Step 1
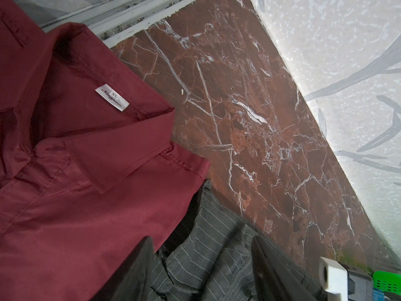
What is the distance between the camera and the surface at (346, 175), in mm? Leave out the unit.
566
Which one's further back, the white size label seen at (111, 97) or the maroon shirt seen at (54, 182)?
white size label
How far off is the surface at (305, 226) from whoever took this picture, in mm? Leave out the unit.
393
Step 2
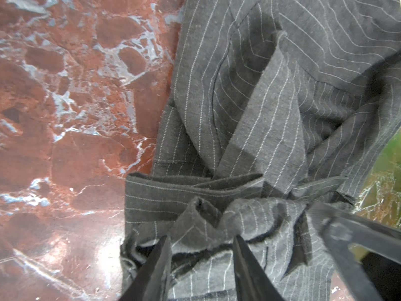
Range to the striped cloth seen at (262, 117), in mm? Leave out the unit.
126
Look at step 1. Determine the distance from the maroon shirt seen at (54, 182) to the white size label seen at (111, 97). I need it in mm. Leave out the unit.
98
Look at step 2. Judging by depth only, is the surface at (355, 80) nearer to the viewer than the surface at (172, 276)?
No.
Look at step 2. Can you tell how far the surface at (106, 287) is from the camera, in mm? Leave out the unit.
150
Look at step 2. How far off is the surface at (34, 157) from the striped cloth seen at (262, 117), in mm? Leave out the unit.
166
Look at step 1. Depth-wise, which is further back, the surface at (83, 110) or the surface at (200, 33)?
surface at (200, 33)
